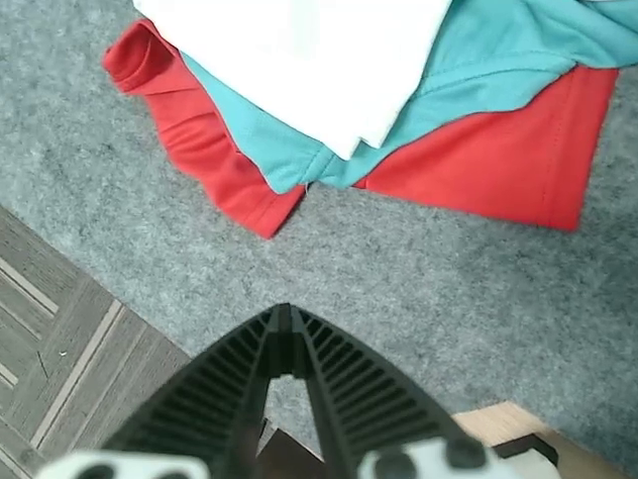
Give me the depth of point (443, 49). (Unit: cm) 21.9 cm
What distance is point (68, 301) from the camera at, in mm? 1102 mm
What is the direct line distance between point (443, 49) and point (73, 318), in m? 1.135 m
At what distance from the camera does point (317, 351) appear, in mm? 107 mm
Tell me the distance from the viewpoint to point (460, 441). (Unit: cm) 7.5 cm
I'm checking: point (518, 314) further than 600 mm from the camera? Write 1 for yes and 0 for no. 0
